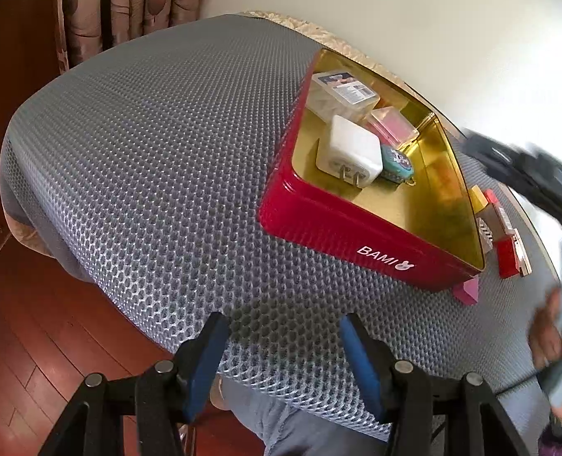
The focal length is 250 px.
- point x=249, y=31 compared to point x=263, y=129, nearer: Point x=263, y=129
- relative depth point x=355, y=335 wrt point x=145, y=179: -6.3 cm
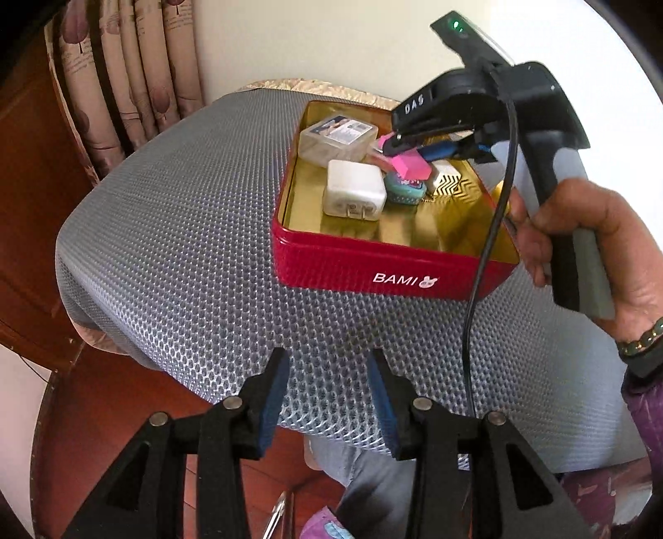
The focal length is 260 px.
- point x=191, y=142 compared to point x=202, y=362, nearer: Point x=202, y=362
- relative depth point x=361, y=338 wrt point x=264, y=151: -9.5 cm
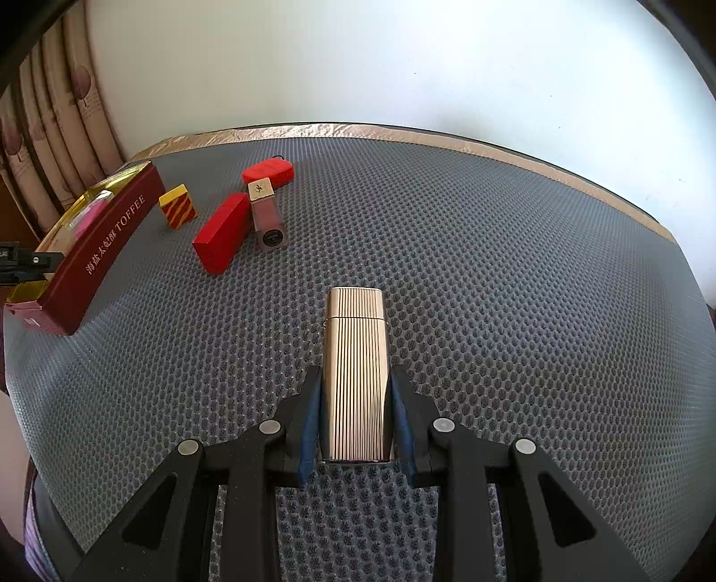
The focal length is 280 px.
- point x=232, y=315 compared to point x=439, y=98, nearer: Point x=232, y=315
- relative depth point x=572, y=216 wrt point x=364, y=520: 13.2 cm
